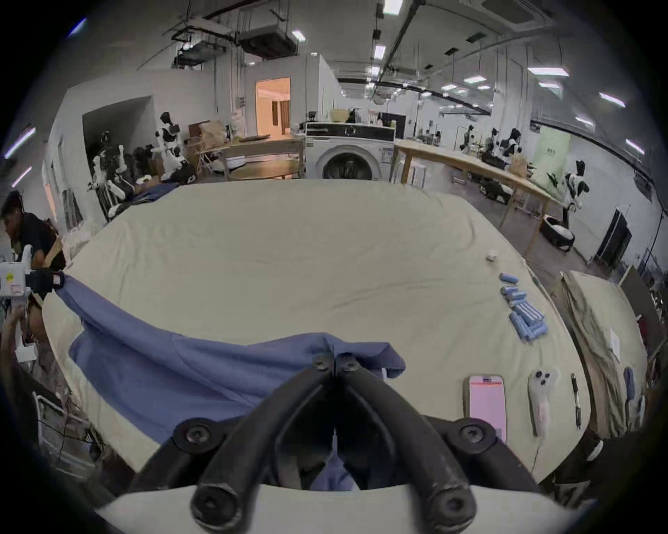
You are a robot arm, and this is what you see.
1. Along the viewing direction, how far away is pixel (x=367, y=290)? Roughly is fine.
36 centimeters or so.
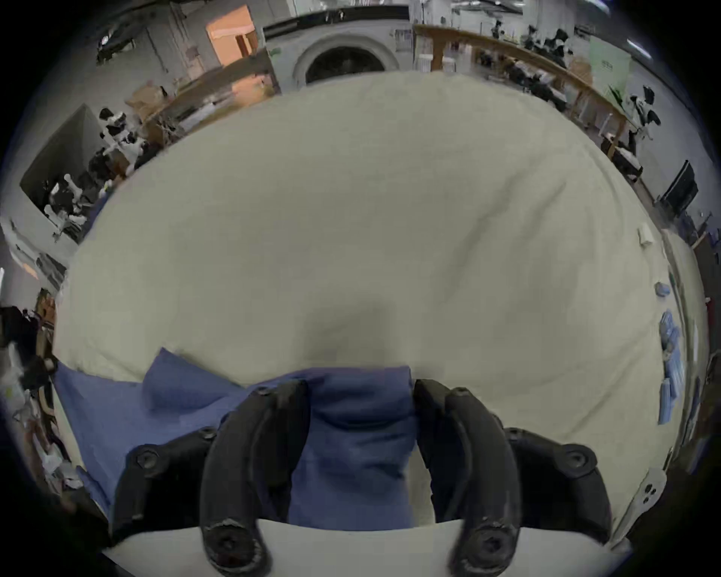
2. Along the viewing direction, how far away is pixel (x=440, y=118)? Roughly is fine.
20 centimeters or so.
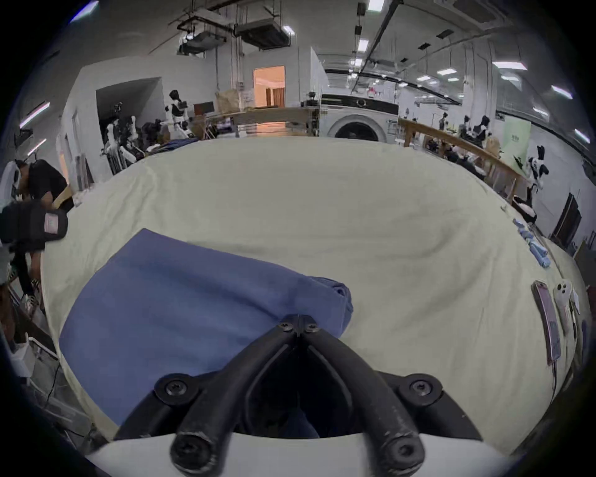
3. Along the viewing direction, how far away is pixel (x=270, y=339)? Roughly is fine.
11 centimeters or so.
